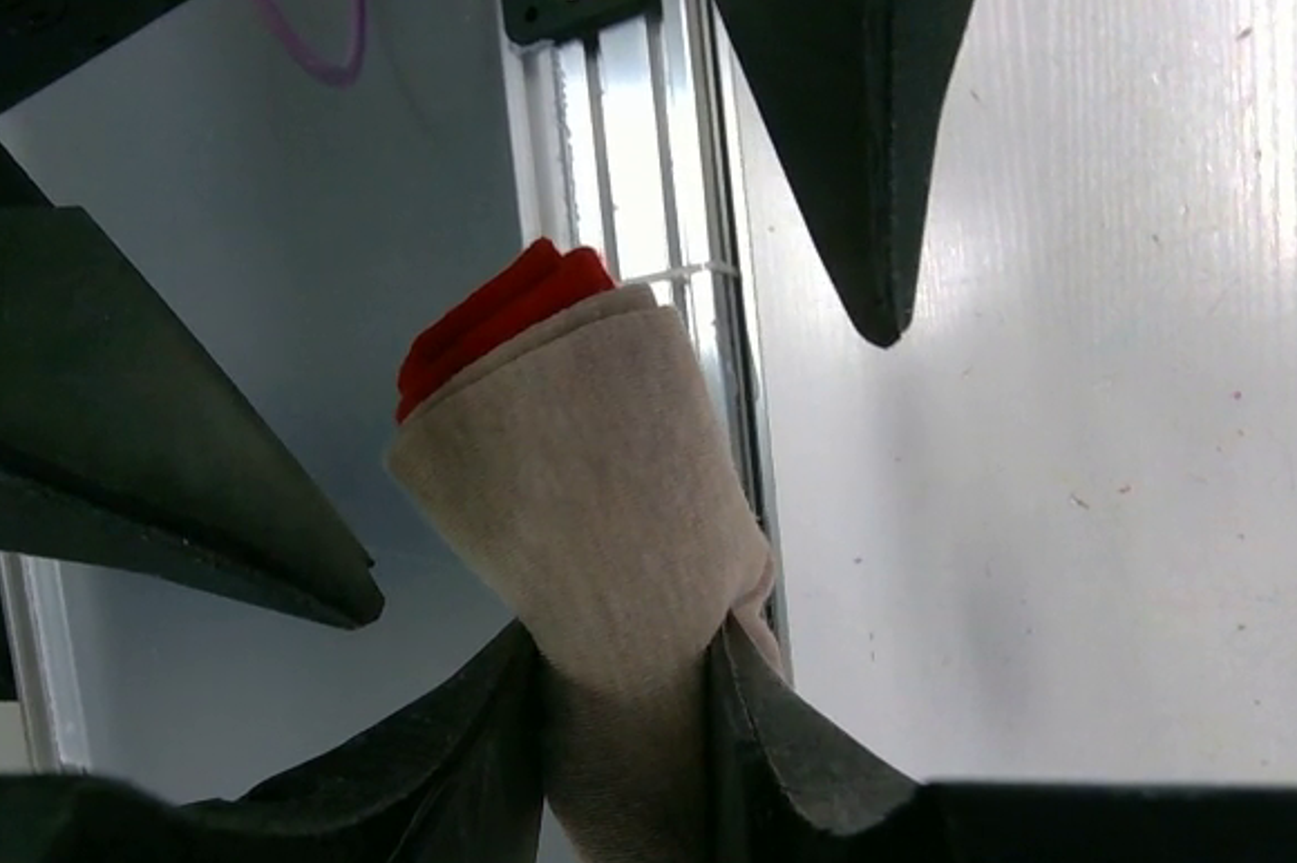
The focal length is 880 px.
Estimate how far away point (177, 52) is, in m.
0.476
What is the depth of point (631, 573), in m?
0.120
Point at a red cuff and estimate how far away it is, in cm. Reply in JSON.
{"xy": [544, 282], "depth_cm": 12.1}
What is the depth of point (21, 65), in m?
0.093
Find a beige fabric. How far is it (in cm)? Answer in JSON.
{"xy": [569, 461], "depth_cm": 11.7}
